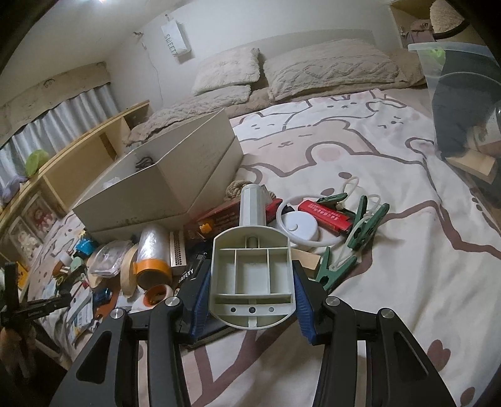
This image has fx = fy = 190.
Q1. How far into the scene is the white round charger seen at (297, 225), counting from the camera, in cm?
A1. 19.5 cm.

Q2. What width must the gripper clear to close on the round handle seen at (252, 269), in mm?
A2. Around 46 mm, I'd say.

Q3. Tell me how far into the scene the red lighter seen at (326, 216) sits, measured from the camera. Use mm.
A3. Somewhere near 190 mm.

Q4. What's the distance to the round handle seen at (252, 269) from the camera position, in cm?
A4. Looks like 10.9 cm.

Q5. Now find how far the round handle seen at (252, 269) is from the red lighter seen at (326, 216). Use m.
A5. Close to 0.115 m.

